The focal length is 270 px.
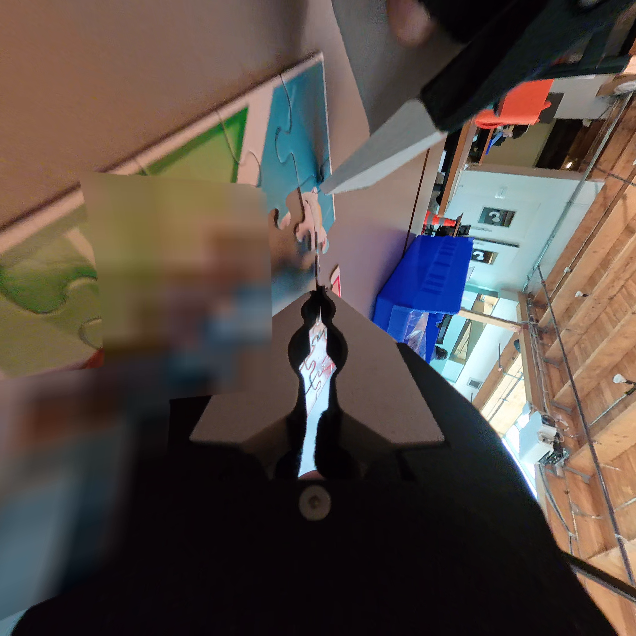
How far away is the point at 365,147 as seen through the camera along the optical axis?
10.2cm

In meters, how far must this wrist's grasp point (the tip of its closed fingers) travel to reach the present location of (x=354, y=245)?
0.087

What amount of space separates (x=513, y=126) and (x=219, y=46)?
4848 millimetres

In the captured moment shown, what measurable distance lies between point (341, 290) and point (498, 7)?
17.0cm

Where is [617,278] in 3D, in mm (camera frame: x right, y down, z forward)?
(4759, -623, 4234)

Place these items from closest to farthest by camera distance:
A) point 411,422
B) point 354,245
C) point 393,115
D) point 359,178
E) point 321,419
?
point 411,422 → point 393,115 → point 359,178 → point 354,245 → point 321,419

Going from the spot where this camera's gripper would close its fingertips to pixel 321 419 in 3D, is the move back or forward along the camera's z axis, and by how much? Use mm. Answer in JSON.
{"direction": "forward", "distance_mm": 135}

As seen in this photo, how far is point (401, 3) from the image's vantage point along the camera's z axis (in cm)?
7.5

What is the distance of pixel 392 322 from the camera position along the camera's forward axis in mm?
357

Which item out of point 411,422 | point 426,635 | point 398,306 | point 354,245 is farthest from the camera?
point 398,306

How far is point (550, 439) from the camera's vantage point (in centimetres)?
358.1

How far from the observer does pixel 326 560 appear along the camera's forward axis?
4.3cm

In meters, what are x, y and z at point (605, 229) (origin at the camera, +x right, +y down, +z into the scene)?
(5.214, -1.612, 4.836)

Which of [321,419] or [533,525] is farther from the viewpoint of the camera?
[321,419]

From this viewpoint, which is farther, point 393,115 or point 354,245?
point 354,245

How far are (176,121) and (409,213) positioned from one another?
1.253ft

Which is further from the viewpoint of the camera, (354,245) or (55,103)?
(354,245)

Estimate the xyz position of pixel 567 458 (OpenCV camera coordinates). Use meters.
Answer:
(3.571, 2.012, 3.818)

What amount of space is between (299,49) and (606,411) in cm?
561.5

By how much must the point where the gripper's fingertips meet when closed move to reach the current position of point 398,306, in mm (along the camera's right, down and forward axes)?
(102, 0, 188)

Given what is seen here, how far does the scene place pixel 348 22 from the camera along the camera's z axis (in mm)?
85

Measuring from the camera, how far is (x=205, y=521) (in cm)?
4.7

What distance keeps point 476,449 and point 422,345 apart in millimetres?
421

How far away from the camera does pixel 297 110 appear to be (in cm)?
10.8

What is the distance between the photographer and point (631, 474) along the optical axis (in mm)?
3134

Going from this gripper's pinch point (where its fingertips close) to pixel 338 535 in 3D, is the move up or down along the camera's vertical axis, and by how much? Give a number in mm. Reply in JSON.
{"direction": "down", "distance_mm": 52}

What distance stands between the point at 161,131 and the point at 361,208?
166mm
